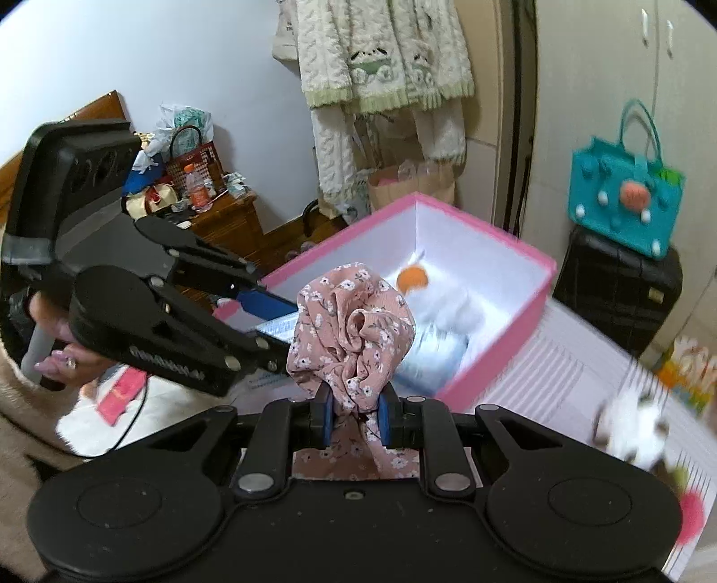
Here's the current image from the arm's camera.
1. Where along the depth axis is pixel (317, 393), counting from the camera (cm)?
around 12.5 cm
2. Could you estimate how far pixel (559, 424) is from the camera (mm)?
around 279 mm
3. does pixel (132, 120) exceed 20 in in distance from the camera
yep
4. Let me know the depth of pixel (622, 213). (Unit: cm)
around 56.5 cm
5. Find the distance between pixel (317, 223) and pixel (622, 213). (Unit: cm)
around 138.6 cm
